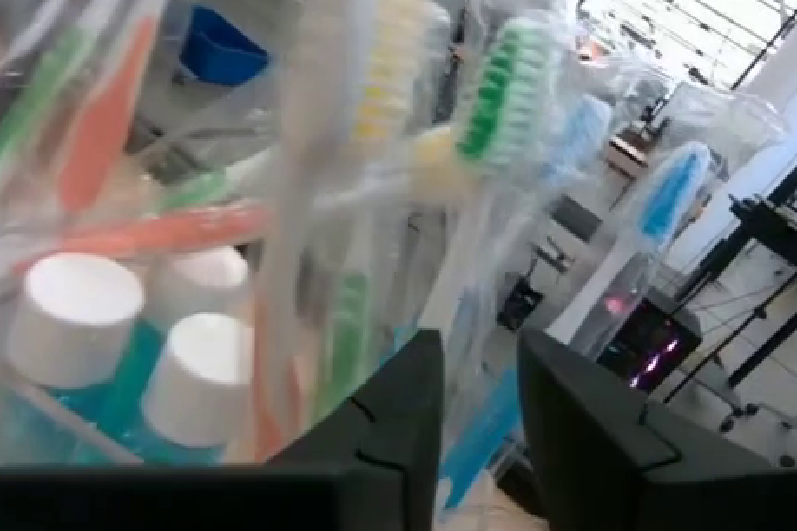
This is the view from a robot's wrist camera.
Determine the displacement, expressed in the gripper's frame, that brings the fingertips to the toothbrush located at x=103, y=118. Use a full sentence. In gripper coordinates, the offset from the fingertips to the toothbrush located at x=103, y=118 is 9.4 cm to the left, 3.8 cm up and 5.2 cm forward.
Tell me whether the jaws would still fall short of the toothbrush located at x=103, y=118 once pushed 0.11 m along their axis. No.
